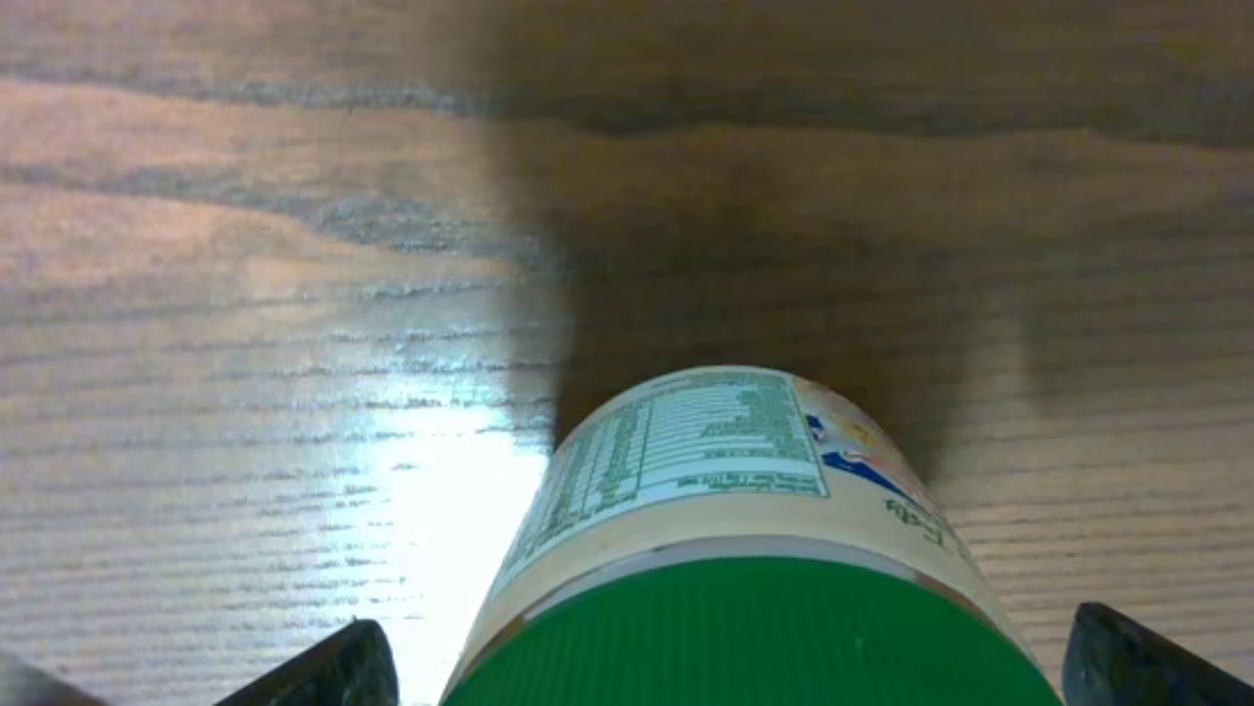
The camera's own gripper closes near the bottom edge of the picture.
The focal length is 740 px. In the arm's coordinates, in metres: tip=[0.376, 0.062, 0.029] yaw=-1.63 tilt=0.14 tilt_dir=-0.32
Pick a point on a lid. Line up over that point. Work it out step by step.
Lid: pixel (764, 686)
Spot straight below the gripper: (707, 539)
Gap right in the image ~ 0.003 m
Gap up in the image ~ 0.022 m (measured parallel to the ground, though from here the point appears below the landing spot)
Image right, in the arm's axes = (cos(yaw), sin(yaw)) = (cos(-1.63), sin(-1.63)) = (-0.059, -0.998)
Image up, in the arm's axes = (-sin(yaw), cos(yaw)) = (0.998, -0.059)
Move = gap right * image right + gap up * image up = 0.003 * (-0.059, -0.998) + 0.022 * (0.998, -0.059) = (0.022, -0.004) m
New position = tip + move = (0.376, 0.062) + (0.022, -0.004) = (0.398, 0.058) m
Distance to move = sqrt(0.022**2 + (-0.004)**2) = 0.022 m
Lined up before the move (within 0.02 m)? 0.022 >= 0.02, so no
